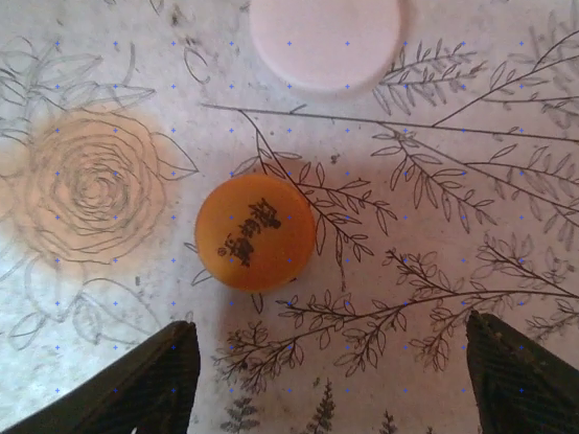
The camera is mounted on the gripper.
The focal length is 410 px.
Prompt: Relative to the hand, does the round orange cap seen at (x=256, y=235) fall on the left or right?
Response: Left.

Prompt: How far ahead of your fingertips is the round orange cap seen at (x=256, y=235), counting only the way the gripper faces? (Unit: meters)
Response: Approximately 0.013 m.

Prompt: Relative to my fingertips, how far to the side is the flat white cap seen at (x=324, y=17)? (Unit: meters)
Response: Left 0.002 m.

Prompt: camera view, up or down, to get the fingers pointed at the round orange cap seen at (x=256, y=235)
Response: Up.

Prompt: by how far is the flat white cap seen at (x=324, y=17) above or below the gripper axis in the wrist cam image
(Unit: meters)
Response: Up 0.067 m.

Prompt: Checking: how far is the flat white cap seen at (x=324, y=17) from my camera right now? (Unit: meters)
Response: Approximately 0.103 m.

